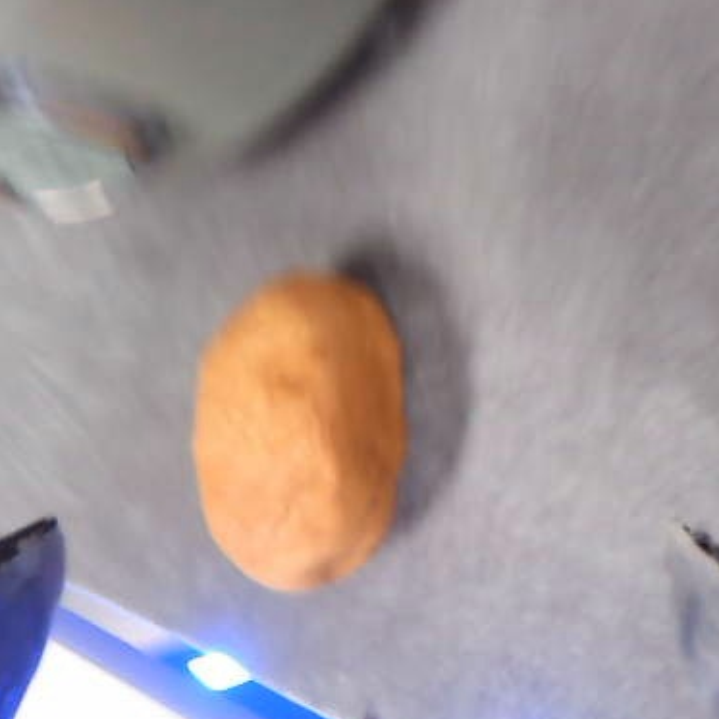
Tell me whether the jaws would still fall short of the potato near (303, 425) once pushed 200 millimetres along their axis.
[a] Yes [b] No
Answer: b
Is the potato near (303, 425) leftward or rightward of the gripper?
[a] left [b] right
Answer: a
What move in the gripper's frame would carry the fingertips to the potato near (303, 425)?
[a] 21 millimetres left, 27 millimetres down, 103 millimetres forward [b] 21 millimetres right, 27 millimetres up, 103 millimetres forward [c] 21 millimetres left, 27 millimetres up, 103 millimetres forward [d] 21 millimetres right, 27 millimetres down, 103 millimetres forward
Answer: a
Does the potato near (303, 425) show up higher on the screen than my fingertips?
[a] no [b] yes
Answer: b
